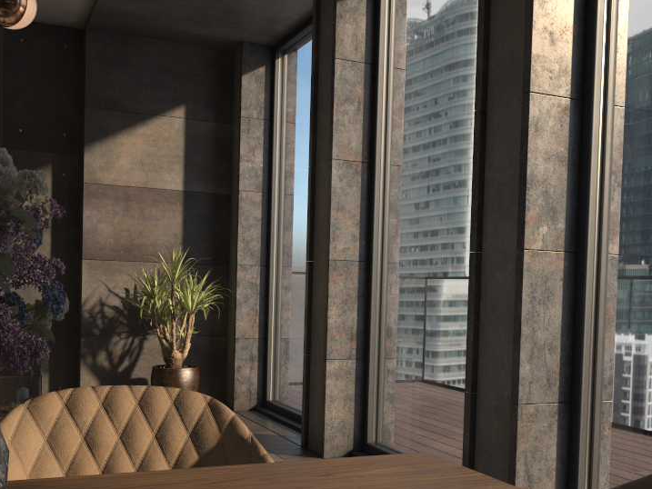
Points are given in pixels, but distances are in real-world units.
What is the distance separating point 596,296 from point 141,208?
14.4 ft

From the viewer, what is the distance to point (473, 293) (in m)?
3.38

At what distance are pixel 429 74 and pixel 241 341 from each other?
302 cm

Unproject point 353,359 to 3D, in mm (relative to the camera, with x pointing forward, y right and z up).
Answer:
(4880, 167, -705)

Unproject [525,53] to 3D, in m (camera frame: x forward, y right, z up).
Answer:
(3.15, 0.77, 0.74)

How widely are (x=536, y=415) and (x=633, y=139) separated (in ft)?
3.64

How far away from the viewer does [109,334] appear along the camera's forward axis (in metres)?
6.50

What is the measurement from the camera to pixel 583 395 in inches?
122

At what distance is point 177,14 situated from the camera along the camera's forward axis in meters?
6.12

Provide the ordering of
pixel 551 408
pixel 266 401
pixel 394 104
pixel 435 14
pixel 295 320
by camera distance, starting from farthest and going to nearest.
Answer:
1. pixel 266 401
2. pixel 295 320
3. pixel 394 104
4. pixel 435 14
5. pixel 551 408

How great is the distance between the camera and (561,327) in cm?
313

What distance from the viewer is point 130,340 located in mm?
6566

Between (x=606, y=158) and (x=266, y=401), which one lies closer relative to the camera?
(x=606, y=158)

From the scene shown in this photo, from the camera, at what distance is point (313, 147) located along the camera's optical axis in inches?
204

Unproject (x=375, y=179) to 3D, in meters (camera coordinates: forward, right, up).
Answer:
(4.91, 0.30, 0.39)

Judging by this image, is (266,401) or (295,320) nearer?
(295,320)

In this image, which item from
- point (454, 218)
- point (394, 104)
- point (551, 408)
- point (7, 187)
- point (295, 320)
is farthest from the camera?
point (295, 320)

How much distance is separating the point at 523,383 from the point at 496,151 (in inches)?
37.9

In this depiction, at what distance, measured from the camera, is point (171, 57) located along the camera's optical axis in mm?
6803

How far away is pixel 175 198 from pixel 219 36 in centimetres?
134

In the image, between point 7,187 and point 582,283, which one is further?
point 582,283

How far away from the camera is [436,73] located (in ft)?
14.4

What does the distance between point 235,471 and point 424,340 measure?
10.8ft
